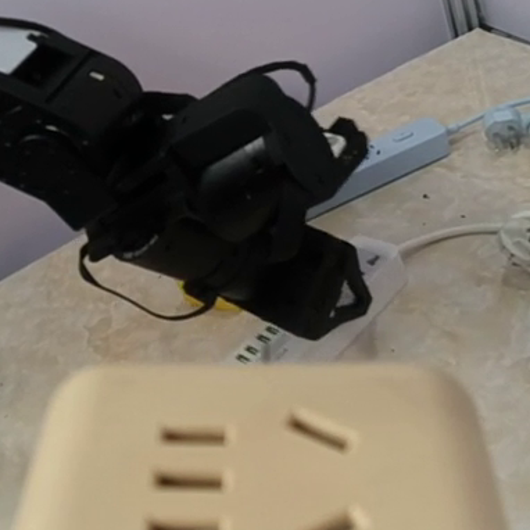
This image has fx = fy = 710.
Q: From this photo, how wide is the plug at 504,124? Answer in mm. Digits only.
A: 35
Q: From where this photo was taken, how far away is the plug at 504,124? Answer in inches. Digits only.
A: 24.1
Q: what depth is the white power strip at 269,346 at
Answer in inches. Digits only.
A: 18.8
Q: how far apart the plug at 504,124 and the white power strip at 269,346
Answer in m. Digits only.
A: 0.316
